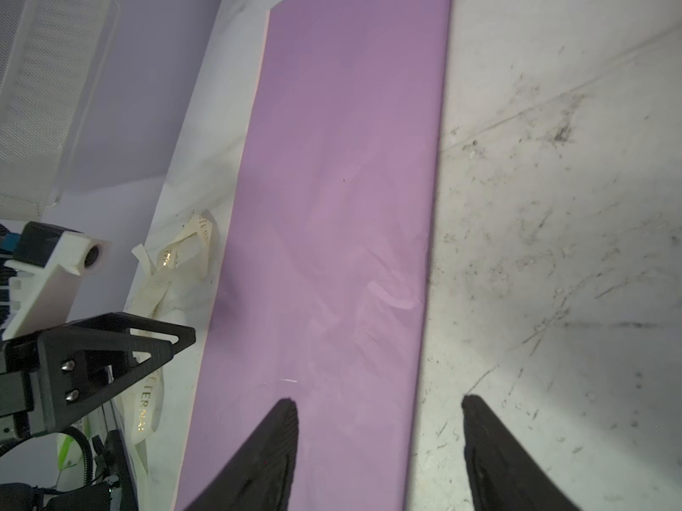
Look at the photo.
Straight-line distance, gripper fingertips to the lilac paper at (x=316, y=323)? It measures 133 millimetres.
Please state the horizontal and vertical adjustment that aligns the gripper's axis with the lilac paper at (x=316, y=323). It's 43 millimetres to the left and 60 millimetres down.
